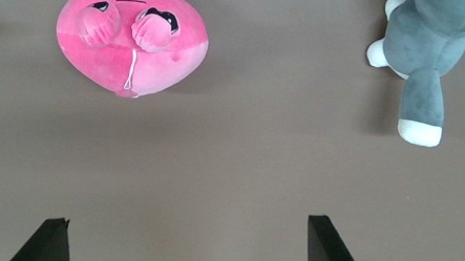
in the cam frame, jaws up or down toward the pink toy at (130,35)

up

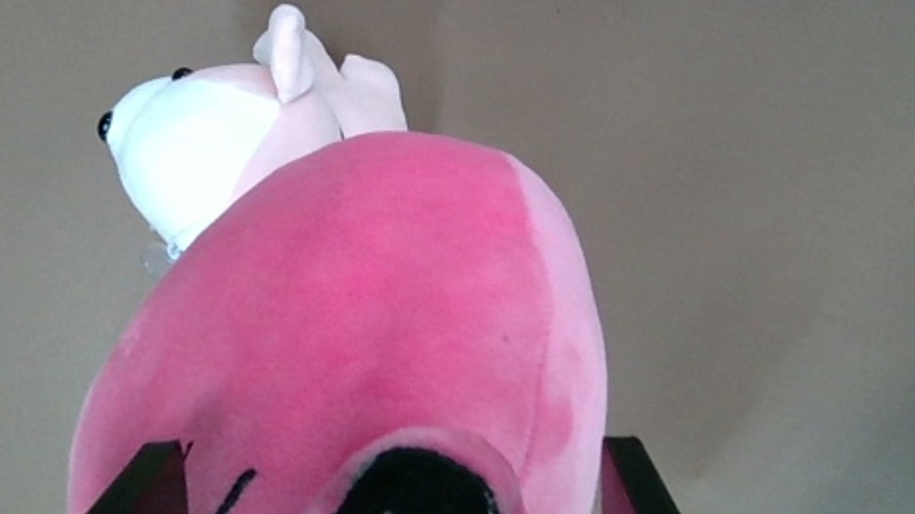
in the cam frame, jaws up or down toward the pink toy at (370,360)

up

